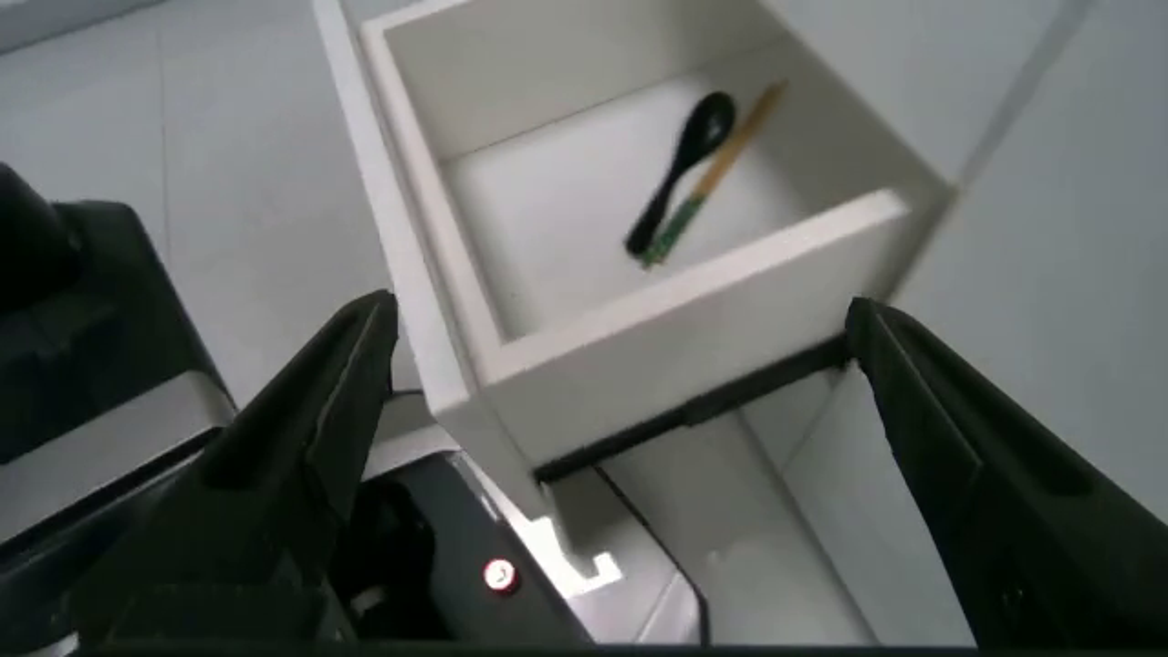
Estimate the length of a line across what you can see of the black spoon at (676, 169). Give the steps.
True span ≈ 15.1 cm
Edge pixels: (626, 240), (730, 96)
Span in pixels = √((730 - 626)² + (240 - 96)²) = 178 px
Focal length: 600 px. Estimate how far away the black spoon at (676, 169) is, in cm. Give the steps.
Depth = focal length × true span / span in pixels = 600 × 15.1 / 178 = 50.9 cm
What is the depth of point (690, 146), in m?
0.504
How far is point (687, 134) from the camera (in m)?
0.507
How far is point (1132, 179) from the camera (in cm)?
18.5
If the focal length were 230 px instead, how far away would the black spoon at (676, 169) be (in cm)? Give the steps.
Depth = focal length × true span / span in pixels = 230 × 15.1 / 178 = 19.5 cm
